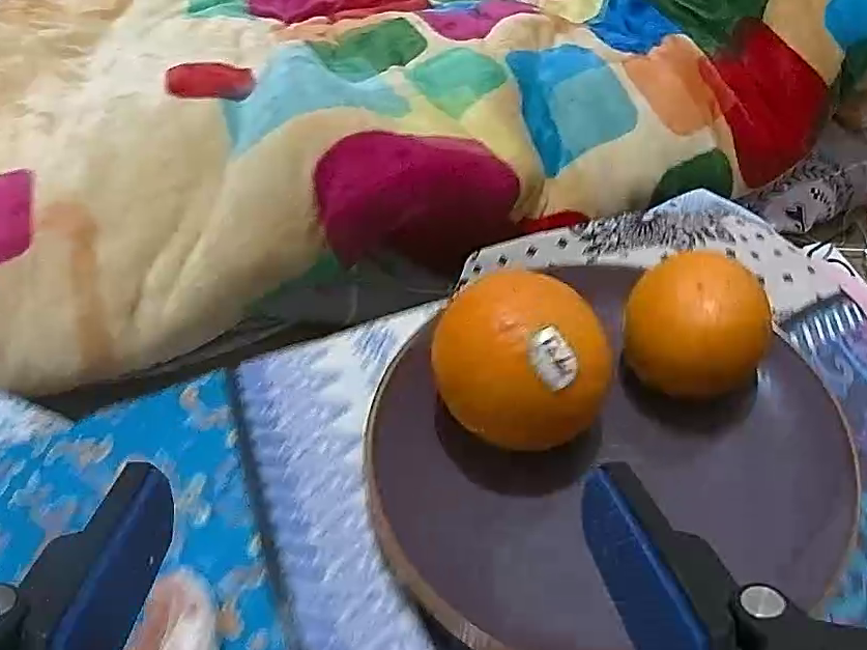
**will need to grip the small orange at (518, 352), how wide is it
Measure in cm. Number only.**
6.2

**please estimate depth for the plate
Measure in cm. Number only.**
21.5

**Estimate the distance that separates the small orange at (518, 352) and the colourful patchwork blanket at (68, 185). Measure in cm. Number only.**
38.4

